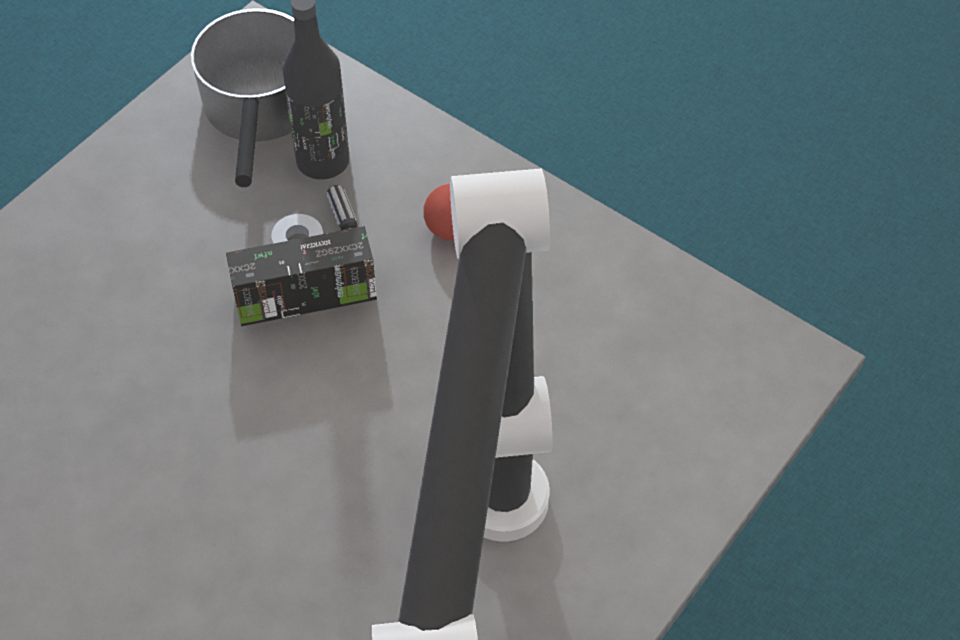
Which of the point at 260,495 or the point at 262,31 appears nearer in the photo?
the point at 260,495

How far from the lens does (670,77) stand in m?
3.07

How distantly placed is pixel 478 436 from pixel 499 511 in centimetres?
40.8

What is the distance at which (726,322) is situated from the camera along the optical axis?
6.465 feet

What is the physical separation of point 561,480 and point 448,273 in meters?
0.34

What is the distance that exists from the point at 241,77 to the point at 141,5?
3.576 ft

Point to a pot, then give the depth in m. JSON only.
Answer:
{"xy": [245, 68], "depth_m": 2.215}

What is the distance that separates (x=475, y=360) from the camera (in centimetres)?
141.1

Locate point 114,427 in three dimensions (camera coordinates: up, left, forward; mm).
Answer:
(-134, 456, 1877)

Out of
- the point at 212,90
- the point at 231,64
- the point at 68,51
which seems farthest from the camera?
the point at 68,51

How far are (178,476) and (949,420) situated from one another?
142.2cm

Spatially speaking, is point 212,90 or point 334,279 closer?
point 334,279

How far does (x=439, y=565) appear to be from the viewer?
1.33 meters

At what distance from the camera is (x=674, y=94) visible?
10.001 ft

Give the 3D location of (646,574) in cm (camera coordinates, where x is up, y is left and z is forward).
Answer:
(-29.9, -19.6, 176.9)

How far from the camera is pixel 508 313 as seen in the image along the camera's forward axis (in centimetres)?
144.4

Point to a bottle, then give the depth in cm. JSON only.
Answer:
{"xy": [315, 98], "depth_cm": 196.6}

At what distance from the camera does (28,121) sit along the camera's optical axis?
300.0 centimetres

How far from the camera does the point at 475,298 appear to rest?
143.7 centimetres
